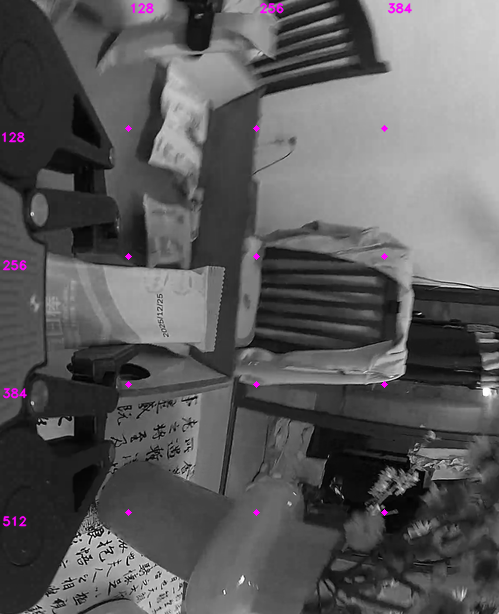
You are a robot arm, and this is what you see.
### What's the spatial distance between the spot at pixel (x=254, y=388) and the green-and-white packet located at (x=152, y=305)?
177.9 centimetres

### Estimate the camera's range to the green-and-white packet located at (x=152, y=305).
12.9 centimetres

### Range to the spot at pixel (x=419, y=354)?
93.8 centimetres

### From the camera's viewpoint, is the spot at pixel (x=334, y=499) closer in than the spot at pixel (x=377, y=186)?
nope

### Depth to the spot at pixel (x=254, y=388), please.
184.2 centimetres

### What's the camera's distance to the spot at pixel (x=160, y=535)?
19.2 centimetres

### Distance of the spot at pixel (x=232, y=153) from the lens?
29.4 centimetres

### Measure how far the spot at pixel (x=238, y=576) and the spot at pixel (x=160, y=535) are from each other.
7.5 centimetres

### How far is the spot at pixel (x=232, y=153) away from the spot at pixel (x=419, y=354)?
92.1 centimetres

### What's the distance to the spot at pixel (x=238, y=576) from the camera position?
15.1 centimetres

